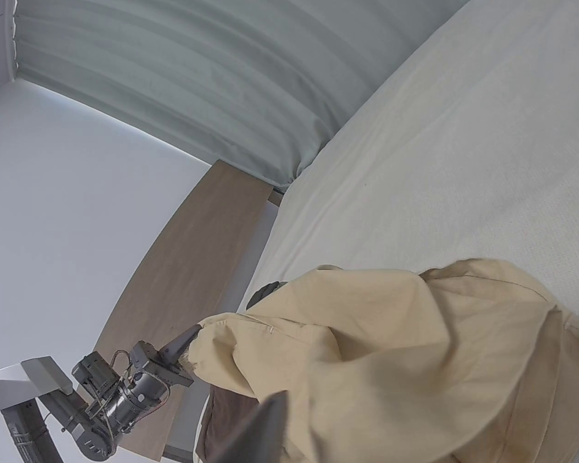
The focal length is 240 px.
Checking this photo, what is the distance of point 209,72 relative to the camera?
41.91 inches

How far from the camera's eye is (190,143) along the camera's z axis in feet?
4.472

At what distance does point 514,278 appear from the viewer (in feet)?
0.364

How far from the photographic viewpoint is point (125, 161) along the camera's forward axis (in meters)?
1.241

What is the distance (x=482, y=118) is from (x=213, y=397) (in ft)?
2.467

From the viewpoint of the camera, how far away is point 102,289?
872mm

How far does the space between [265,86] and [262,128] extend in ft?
0.756

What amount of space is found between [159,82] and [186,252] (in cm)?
94.5

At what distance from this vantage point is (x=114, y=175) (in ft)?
3.843

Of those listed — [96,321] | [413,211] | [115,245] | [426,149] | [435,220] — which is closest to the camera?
[435,220]

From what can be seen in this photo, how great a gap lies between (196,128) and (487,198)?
4.809 ft

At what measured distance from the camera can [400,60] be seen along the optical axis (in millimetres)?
825

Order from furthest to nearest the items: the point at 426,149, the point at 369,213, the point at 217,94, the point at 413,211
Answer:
the point at 217,94, the point at 369,213, the point at 426,149, the point at 413,211

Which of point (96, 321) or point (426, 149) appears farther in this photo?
point (96, 321)

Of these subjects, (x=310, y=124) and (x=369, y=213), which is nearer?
(x=369, y=213)

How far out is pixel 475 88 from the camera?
294mm

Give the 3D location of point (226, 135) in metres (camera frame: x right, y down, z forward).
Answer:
(-0.359, -0.552, 1.318)

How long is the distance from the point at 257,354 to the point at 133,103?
5.318ft

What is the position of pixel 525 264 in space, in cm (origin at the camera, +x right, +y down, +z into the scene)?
(18.0, 1.8, 13.0)

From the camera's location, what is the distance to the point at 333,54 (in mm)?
896

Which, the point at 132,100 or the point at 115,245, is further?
the point at 132,100

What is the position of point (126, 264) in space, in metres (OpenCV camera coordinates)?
(-0.750, 0.129, 0.976)

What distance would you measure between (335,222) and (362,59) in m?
0.816
